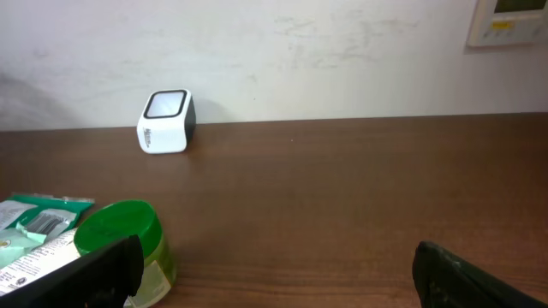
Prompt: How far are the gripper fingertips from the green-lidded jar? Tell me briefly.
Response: Something like 20 cm.

